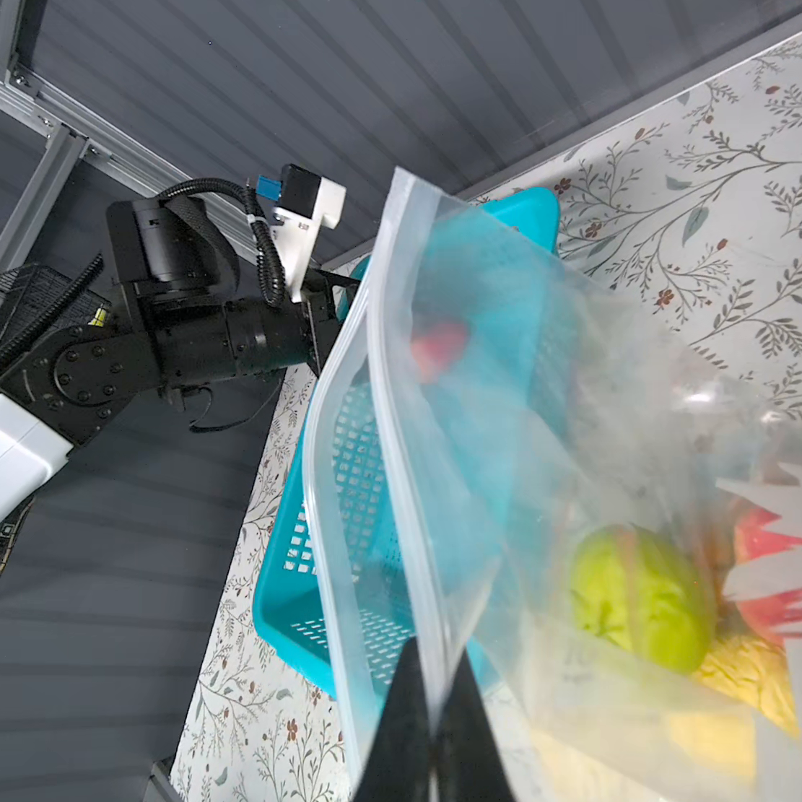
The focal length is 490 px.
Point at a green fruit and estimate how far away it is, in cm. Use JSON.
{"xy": [639, 603], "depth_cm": 22.2}
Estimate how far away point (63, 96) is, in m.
0.64
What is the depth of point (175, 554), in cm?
70.9
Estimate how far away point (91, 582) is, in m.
0.64
